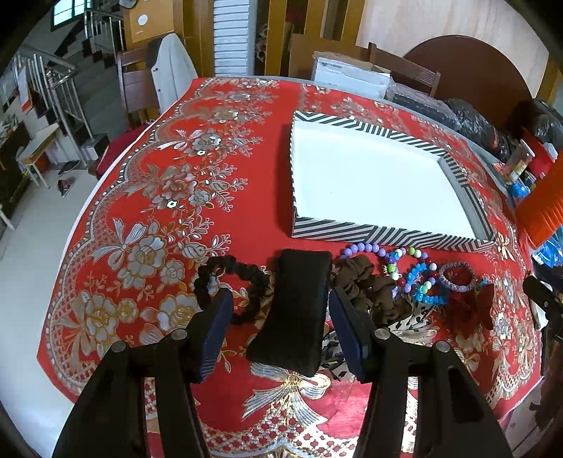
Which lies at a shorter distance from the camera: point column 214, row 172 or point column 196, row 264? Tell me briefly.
Point column 196, row 264 is in front.
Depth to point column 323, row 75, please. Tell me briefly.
It's about 56.7 cm away.
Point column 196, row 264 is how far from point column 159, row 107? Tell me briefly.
The distance is about 109.2 cm.
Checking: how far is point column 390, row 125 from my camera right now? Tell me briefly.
I'd say 42.0 cm.
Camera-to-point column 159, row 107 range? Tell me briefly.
84.1 cm, roughly.
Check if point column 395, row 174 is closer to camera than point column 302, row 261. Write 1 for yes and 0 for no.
0
